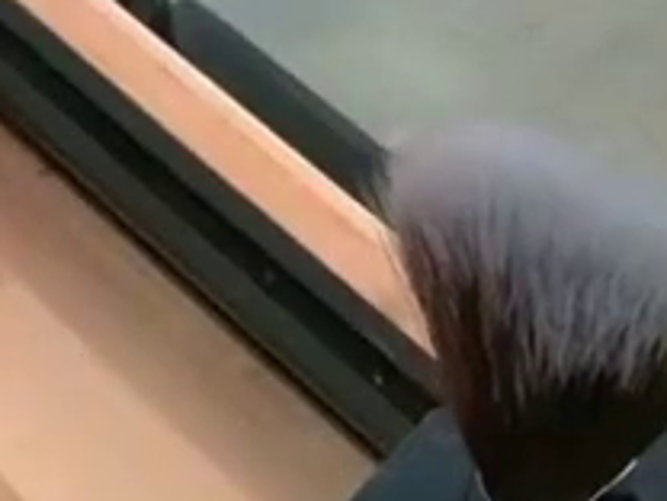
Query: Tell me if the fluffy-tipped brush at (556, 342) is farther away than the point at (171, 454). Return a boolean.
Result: false
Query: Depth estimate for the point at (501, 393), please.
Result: roughly 3.1 inches
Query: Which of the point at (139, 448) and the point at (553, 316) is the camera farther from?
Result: the point at (139, 448)
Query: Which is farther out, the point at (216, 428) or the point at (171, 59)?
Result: the point at (171, 59)
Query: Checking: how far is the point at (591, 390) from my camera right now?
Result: roughly 3.1 inches
